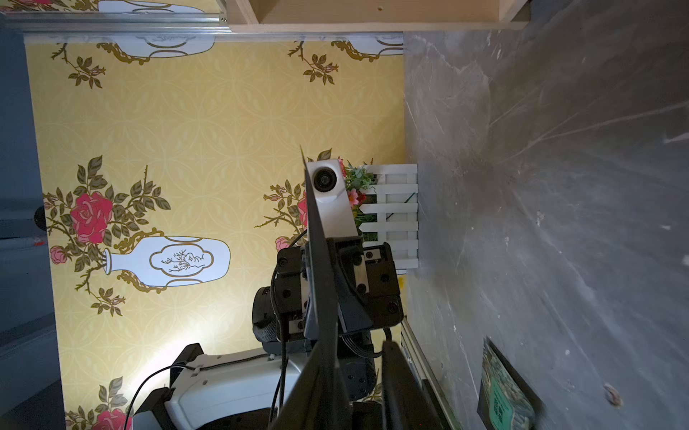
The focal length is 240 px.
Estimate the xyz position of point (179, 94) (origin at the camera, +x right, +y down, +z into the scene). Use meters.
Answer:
(-0.435, -0.288, 0.611)

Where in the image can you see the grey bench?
[559,186]

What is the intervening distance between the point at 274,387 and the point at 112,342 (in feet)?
2.15

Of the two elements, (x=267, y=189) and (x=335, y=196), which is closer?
(x=335, y=196)

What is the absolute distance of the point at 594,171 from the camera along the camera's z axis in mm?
143

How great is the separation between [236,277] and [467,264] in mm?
576

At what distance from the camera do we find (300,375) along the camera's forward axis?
7.5 cm

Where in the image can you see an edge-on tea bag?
(316, 231)

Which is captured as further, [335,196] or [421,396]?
[335,196]

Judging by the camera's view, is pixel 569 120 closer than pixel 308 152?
Yes

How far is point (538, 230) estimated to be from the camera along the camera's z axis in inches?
7.29

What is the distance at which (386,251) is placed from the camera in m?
0.22

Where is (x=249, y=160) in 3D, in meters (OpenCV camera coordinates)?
(-0.267, -0.136, 0.631)

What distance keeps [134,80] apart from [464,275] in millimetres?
840

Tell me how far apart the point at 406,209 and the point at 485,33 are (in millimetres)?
297

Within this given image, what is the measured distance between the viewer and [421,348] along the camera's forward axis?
0.50 m

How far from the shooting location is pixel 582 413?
153 mm

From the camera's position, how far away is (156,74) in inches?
23.82

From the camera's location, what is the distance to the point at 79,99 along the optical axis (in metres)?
0.60

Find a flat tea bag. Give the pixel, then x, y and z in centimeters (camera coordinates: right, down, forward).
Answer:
(504, 390), at (13.9, 15.0, 22.2)
